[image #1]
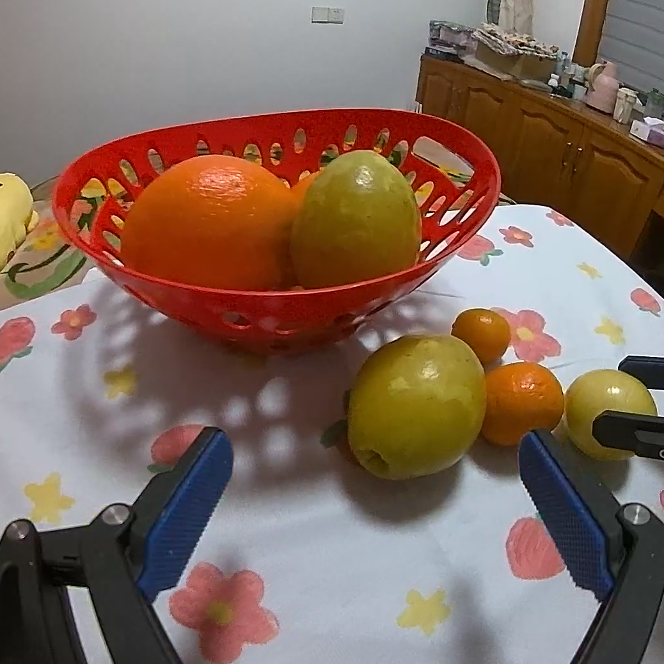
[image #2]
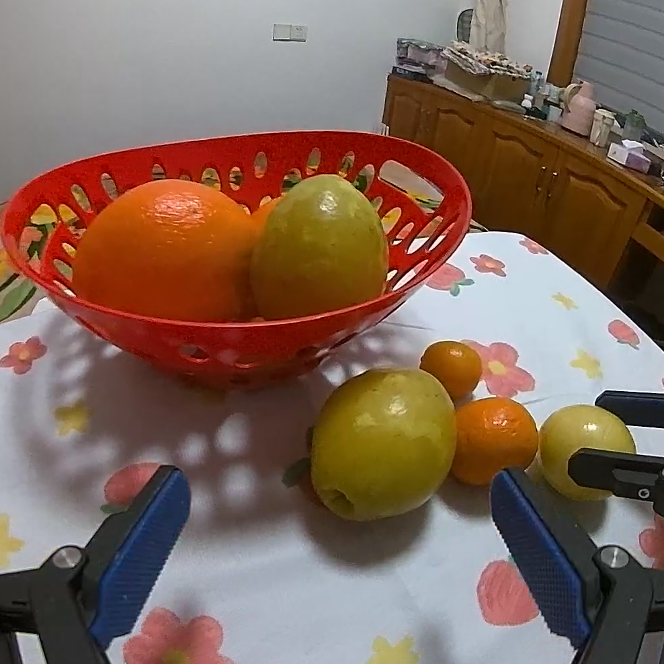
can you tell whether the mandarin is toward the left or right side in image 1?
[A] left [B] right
A
